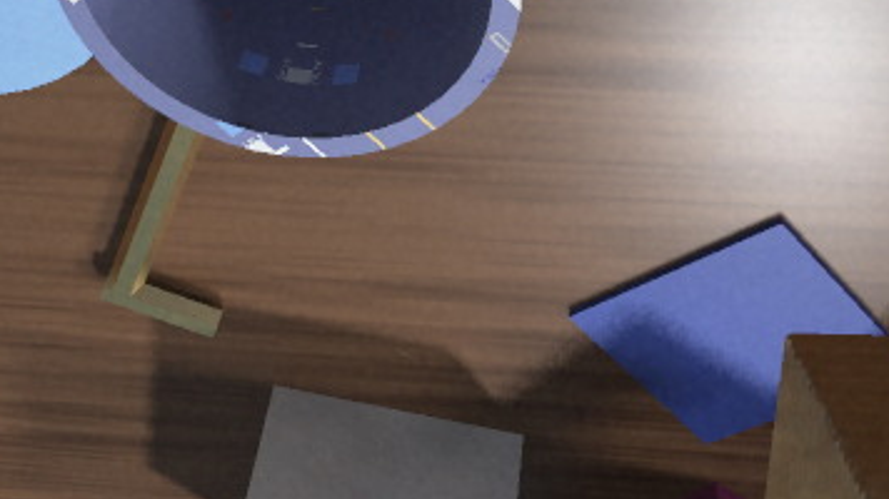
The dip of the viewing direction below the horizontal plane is 43°.
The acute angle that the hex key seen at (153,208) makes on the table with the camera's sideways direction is 68°.
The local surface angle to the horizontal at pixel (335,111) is 89°.
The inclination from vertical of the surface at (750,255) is 89°.
